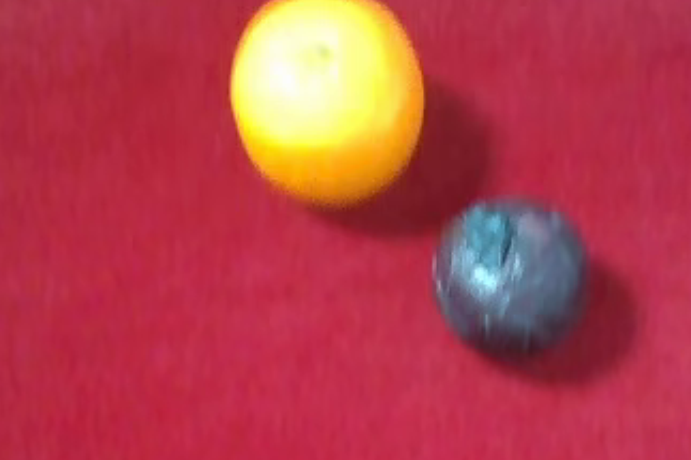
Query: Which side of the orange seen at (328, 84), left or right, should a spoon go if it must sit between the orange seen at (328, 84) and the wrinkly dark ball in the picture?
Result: Right.
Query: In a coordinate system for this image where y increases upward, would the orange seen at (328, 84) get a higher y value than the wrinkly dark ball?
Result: Yes.
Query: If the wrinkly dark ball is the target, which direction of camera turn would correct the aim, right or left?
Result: Right.
